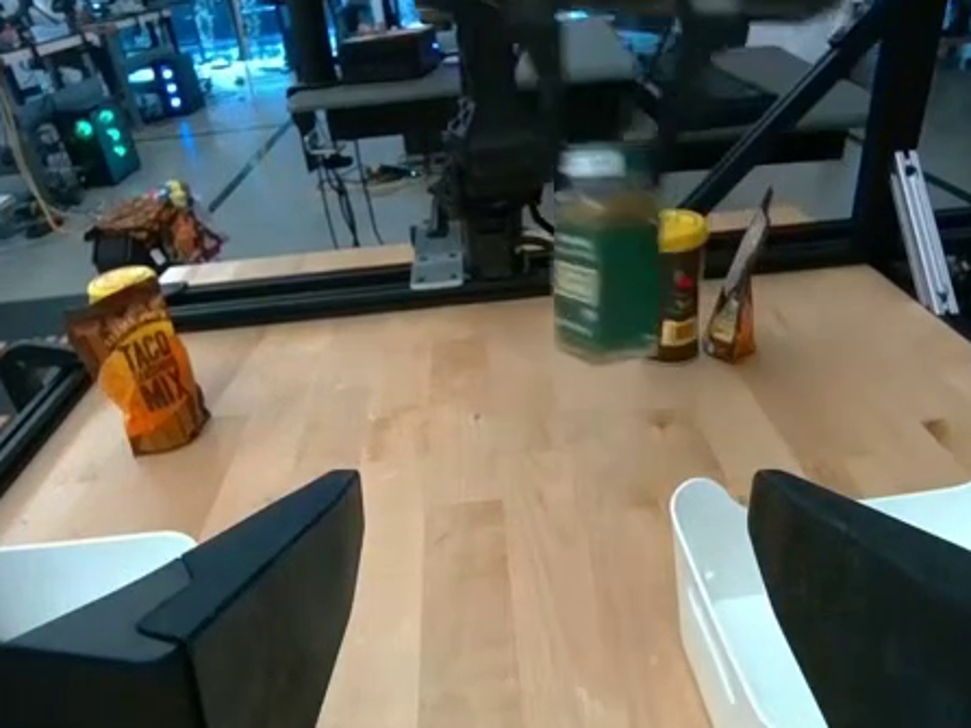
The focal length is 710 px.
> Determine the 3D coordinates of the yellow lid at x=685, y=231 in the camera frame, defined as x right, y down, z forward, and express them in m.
(0.138, -0.112, 0.497)
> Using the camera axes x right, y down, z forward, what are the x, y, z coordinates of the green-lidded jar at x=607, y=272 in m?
(0.058, -0.058, 0.348)
